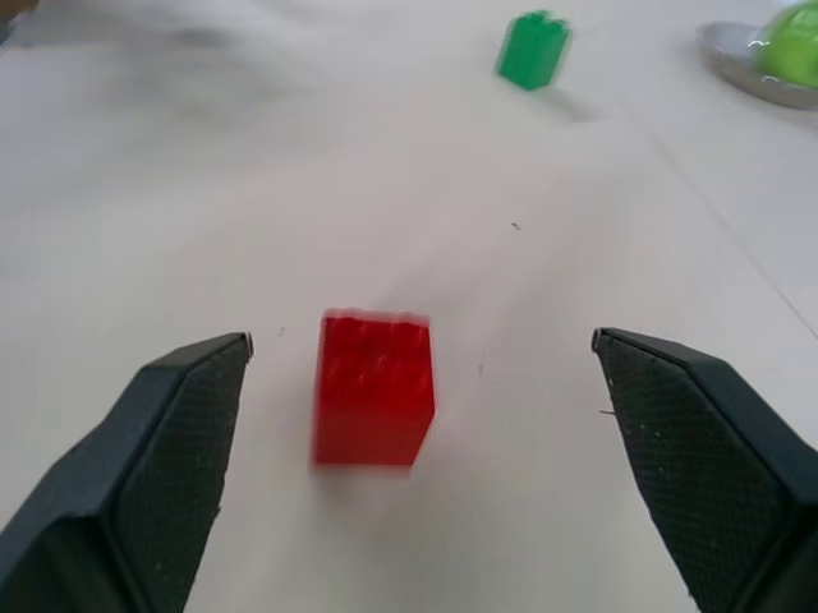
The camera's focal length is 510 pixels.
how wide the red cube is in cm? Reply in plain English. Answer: 3.1 cm or so.
